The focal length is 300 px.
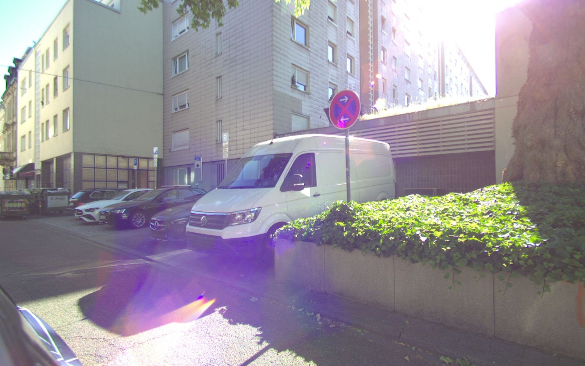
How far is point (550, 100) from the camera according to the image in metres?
5.43

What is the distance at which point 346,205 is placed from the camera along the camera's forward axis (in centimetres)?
730

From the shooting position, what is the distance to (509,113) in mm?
9670

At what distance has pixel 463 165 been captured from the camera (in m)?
11.3

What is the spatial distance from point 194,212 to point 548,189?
239 inches

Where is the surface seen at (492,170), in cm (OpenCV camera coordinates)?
(723, -38, 1076)

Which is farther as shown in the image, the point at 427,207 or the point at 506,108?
the point at 506,108

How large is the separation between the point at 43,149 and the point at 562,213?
3151 centimetres

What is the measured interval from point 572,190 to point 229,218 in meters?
5.43

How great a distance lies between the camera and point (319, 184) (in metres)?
6.55

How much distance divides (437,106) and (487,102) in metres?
1.54

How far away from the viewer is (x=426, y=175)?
481 inches

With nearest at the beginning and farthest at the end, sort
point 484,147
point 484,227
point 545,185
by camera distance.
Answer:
1. point 484,227
2. point 545,185
3. point 484,147

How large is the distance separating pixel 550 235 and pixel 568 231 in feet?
1.15

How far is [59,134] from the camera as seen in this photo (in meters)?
21.5

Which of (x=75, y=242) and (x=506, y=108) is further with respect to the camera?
(x=506, y=108)

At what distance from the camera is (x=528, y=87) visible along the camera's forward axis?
18.9 feet

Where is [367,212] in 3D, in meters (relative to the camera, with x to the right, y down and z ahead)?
(1.18, 0.43, 4.51)

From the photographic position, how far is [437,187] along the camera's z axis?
11.9 meters

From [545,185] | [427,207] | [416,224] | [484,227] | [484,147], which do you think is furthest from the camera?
[484,147]

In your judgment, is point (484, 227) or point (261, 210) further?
point (261, 210)

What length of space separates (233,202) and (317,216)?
1479 mm

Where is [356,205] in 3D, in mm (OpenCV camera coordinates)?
(1526, 506, 6824)
